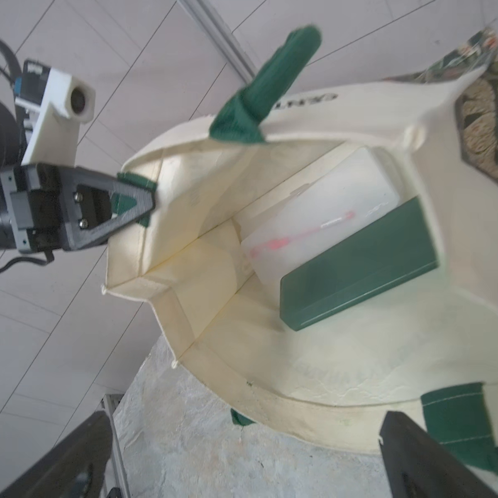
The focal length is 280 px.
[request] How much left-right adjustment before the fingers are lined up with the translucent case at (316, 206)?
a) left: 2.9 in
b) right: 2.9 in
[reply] b
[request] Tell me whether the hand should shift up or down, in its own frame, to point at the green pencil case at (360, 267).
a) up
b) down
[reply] b
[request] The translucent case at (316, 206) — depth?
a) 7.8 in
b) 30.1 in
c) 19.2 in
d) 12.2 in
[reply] d
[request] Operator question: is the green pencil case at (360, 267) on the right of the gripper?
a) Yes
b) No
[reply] a
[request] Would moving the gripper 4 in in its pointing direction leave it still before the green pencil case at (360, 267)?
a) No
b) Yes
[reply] b
